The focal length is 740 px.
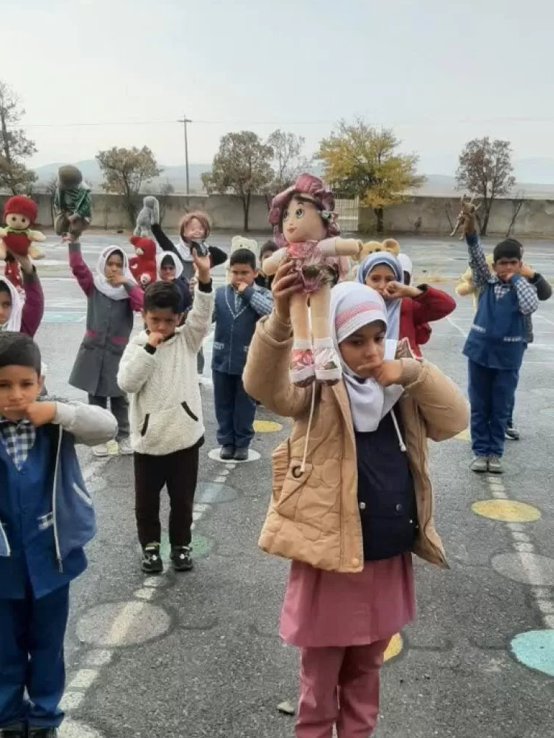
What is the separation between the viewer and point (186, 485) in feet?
13.5

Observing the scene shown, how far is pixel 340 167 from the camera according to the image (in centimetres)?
3694

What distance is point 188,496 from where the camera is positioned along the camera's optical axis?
415cm

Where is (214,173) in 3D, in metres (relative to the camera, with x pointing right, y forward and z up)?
(-3.27, 38.93, 10.18)

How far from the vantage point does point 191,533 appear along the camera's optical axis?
15.2ft

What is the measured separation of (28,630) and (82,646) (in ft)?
2.67

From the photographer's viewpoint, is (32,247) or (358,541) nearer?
(358,541)

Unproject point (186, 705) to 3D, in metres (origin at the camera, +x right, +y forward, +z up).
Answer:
(-0.37, 2.96, -1.38)

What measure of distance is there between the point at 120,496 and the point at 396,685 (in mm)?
2711

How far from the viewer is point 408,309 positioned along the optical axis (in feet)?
16.0

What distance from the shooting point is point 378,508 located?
238 cm

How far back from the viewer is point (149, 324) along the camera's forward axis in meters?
4.03

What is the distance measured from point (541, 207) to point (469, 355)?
3614 cm

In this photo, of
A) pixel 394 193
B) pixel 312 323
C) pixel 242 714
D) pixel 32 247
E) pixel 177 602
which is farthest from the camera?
pixel 394 193

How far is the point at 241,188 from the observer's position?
38703 mm

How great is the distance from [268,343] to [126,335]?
4209 mm

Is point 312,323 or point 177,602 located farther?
point 177,602

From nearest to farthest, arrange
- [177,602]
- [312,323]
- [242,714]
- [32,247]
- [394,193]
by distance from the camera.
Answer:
1. [312,323]
2. [242,714]
3. [177,602]
4. [32,247]
5. [394,193]

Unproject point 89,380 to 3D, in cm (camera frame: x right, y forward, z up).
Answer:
(-157, 618, -10)

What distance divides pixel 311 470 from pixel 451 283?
1636 cm

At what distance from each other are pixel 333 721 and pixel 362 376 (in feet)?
4.05

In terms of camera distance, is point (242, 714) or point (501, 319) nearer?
point (242, 714)

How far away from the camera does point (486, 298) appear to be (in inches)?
234
